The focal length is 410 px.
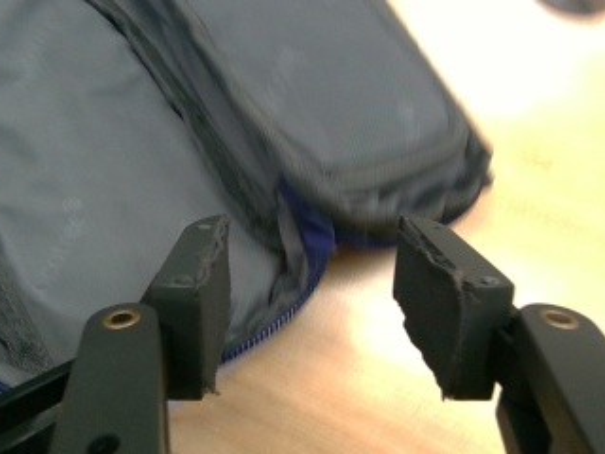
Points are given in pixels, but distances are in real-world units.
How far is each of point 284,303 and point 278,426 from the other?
0.04 metres

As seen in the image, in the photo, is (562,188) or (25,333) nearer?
(25,333)

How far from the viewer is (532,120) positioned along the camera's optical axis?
0.612ft

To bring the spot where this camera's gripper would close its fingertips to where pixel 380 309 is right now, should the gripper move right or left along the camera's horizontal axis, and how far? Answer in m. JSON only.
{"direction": "right", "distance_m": 0.027}

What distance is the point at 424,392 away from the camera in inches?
5.86

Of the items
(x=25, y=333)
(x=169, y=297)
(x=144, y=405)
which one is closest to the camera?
(x=144, y=405)

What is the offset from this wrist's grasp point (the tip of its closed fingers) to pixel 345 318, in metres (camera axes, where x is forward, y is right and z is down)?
(0.042, 0.013, 0.026)

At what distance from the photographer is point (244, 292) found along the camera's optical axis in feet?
0.50

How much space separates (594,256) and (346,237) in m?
0.10

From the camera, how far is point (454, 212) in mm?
169

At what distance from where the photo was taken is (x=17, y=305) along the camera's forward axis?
14.4 centimetres

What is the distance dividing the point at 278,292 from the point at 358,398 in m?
0.05

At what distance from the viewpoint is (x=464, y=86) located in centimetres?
19.0

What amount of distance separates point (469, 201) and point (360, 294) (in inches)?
2.37

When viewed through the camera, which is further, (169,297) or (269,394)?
(269,394)

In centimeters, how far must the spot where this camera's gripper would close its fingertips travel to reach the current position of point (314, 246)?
4.2

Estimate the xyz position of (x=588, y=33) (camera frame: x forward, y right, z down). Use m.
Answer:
(0.203, 0.137, -0.093)

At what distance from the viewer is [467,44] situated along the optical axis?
197 millimetres

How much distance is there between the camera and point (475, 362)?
7.7cm

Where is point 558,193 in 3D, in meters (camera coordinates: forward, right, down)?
(0.176, 0.106, -0.014)

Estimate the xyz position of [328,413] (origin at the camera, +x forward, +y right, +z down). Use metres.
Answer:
(0.145, 0.009, 0.066)

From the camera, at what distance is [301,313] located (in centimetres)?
15.3

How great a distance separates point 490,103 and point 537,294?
0.09 meters

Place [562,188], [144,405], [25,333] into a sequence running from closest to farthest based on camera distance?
[144,405]
[25,333]
[562,188]

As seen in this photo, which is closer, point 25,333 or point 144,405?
point 144,405

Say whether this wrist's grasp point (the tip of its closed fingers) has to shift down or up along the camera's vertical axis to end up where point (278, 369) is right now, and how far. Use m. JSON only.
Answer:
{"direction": "down", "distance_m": 0.043}

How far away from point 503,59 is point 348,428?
0.17 m
